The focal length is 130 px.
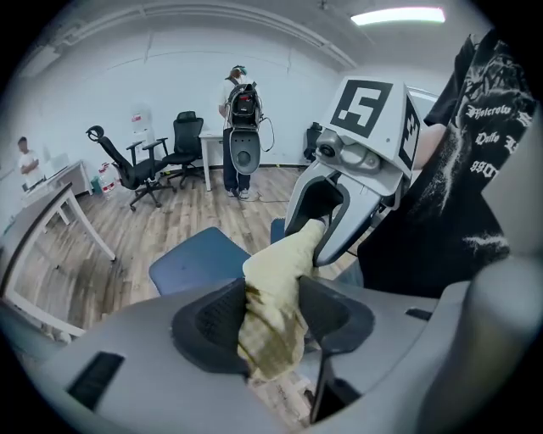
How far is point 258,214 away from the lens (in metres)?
1.420

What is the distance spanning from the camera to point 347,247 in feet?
0.381

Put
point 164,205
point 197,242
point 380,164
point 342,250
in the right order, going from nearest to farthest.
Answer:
1. point 380,164
2. point 342,250
3. point 197,242
4. point 164,205

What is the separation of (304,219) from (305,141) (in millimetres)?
3121

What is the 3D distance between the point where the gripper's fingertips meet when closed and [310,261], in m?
0.035

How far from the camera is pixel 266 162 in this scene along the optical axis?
2.682 meters

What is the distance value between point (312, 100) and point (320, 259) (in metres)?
3.257

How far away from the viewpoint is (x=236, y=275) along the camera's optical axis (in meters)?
0.465

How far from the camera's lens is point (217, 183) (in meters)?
1.839

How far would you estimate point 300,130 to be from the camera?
8.003 feet

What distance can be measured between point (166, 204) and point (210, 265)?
137.3 cm

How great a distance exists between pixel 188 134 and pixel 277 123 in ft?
5.396

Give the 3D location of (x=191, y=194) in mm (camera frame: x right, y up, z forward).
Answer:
(-1059, 299, 1532)

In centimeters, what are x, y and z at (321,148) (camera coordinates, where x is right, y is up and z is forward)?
(5.2, 7.1, 11.8)

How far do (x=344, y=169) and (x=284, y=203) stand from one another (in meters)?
1.561

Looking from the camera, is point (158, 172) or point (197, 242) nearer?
point (197, 242)

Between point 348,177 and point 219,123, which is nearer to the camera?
point 348,177

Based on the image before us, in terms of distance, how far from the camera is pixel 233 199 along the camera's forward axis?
5.132 feet

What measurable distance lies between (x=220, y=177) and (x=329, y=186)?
2.170 m

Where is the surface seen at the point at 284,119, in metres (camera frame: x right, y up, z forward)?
(0.268, 1.956, 2.187)

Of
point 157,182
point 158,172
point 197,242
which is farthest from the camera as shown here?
point 158,172

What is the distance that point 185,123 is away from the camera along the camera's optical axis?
58.21 inches

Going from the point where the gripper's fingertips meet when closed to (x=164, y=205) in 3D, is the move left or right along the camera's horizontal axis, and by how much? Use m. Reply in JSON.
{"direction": "left", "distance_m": 1.311}

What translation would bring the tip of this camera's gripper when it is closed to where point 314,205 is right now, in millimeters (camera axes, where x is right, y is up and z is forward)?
(52, 69, 63)

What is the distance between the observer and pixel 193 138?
5.282 ft

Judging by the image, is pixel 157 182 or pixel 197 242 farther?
pixel 157 182

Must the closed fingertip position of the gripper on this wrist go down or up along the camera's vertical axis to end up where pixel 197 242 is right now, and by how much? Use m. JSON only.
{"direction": "down", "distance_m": 0.067}
